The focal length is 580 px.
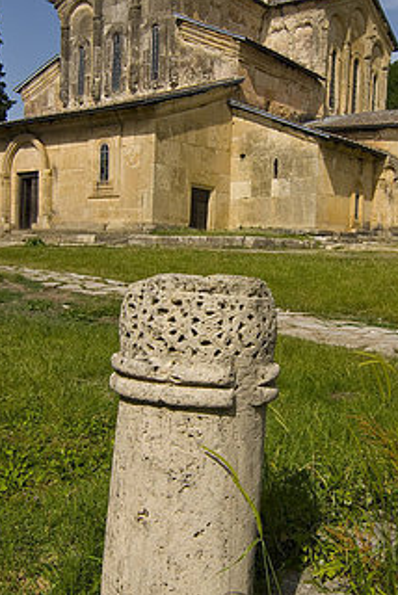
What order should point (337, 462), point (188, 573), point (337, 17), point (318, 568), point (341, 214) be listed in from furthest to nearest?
point (337, 17)
point (341, 214)
point (337, 462)
point (318, 568)
point (188, 573)

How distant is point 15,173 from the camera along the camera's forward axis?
2195 cm

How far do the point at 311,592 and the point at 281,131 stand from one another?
1769 cm

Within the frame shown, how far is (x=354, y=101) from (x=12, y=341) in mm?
24203

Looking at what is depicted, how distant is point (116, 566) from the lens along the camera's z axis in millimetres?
1616

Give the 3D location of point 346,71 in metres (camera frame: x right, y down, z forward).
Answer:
(6.62, -10.13, 25.36)

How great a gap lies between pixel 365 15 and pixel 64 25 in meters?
13.2

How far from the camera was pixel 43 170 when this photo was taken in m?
20.6

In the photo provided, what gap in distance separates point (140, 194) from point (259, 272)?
883cm

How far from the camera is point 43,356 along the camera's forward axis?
4955mm

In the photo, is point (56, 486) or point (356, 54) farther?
point (356, 54)

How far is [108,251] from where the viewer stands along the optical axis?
13597 mm

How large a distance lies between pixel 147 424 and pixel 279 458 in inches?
58.1

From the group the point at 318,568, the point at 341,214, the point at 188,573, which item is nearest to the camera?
the point at 188,573

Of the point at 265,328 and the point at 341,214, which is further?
the point at 341,214

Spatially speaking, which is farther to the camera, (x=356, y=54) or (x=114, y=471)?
(x=356, y=54)

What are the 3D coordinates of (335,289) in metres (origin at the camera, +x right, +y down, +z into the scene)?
(2.04, -0.13, 8.56)

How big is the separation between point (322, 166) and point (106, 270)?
968 cm

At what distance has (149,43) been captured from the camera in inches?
827

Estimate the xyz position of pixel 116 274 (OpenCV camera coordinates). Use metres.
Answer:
(-1.50, -0.43, 10.63)

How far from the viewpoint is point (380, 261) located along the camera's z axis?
1198 cm

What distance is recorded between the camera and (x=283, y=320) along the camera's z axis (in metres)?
7.04

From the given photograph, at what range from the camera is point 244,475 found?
156 centimetres
